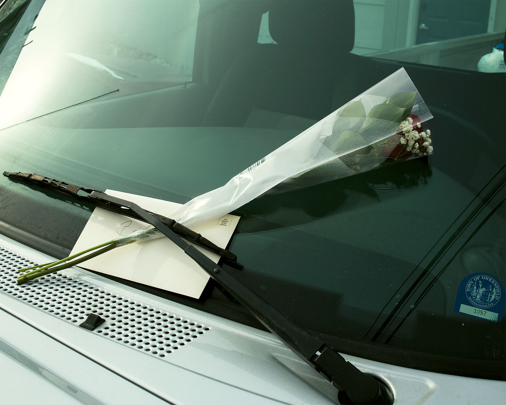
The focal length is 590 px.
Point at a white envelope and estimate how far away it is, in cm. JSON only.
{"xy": [151, 252], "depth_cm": 72.8}
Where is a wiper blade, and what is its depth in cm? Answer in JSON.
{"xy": [117, 208], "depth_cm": 75.8}
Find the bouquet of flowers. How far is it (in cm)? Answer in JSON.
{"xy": [306, 159], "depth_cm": 73.1}
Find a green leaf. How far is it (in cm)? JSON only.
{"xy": [386, 114], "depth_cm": 72.6}
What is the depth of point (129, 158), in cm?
82.2
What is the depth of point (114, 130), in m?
0.863
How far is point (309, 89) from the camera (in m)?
0.814
